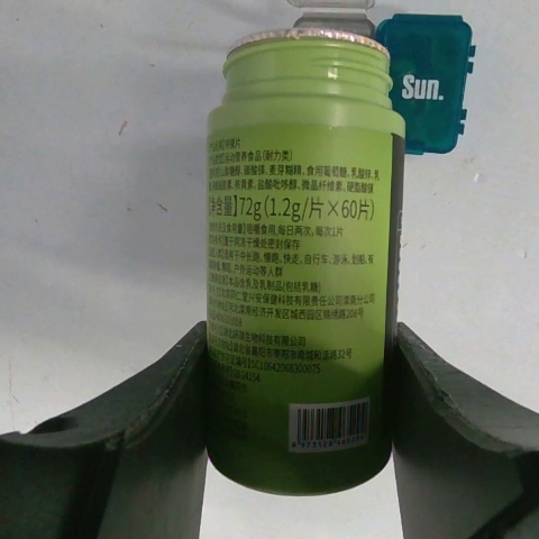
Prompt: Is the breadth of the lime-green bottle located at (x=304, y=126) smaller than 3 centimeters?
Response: Nope

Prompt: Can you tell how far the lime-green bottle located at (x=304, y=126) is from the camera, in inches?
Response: 4.0 inches

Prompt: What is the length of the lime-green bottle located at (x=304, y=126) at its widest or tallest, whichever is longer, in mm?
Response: 101 millimeters

